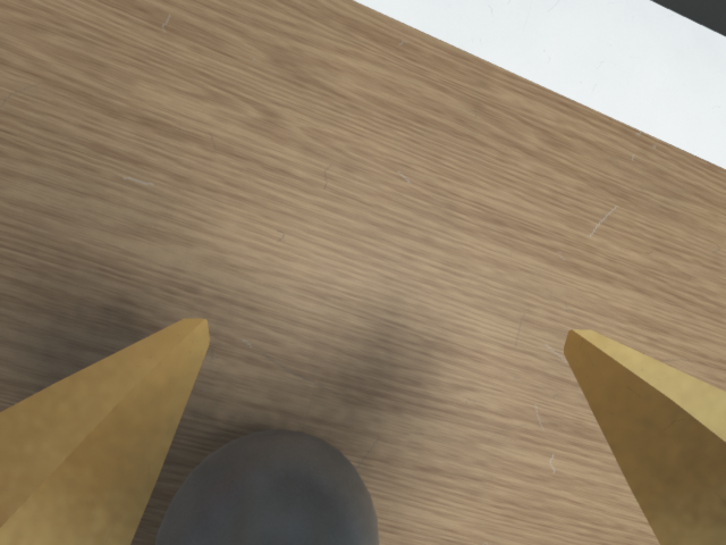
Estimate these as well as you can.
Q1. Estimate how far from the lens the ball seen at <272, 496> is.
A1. About 108 mm.

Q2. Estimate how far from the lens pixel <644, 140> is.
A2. About 220 mm.

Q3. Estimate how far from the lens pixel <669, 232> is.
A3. About 217 mm.

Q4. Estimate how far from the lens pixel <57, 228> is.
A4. About 156 mm.

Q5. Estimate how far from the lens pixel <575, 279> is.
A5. About 202 mm.

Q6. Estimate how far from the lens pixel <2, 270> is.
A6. About 151 mm.

